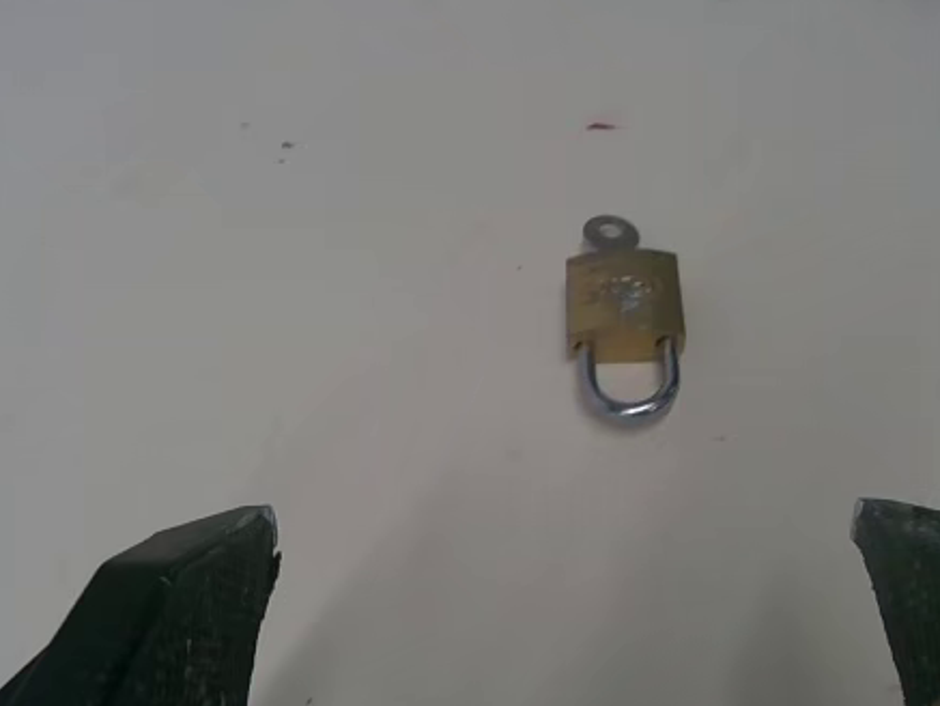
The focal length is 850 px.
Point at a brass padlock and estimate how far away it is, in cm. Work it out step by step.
Position in the image: (622, 289)
Edge pixels: (566, 319), (682, 319)
Size in pixels = 682 - 566 = 116 px
True size ≈ 2.3 cm
Distance from the camera = focal length × true size / size in pixels = 850 × 2.3 / 116 = 16.9 cm
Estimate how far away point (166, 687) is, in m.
0.070
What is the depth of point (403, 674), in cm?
13.7
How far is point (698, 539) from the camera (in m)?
0.146
